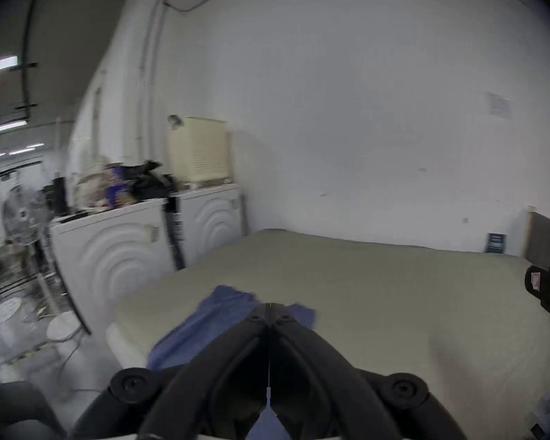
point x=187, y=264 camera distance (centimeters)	100.8
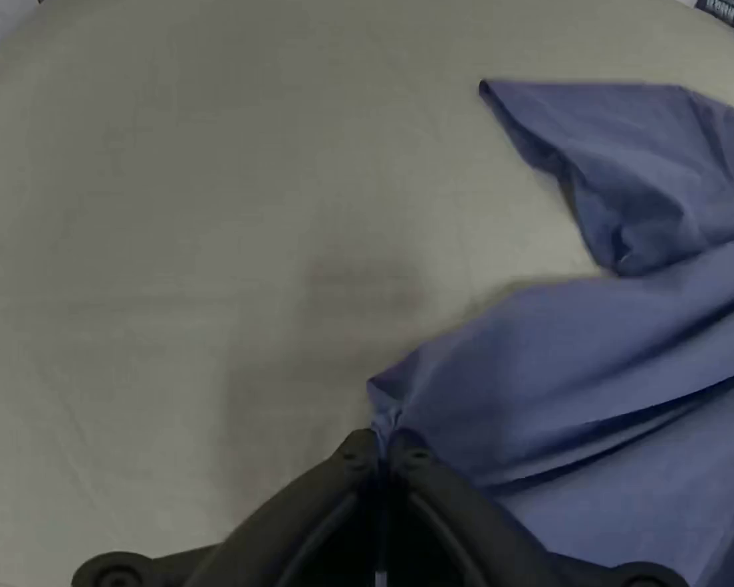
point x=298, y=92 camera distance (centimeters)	22.1
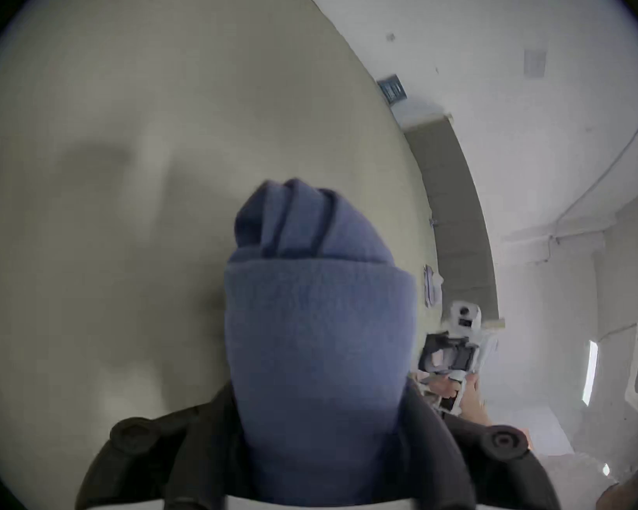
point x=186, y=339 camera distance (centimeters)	9.3
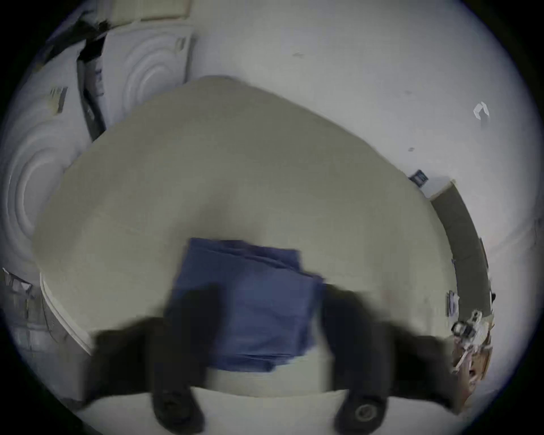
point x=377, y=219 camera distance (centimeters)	46.7
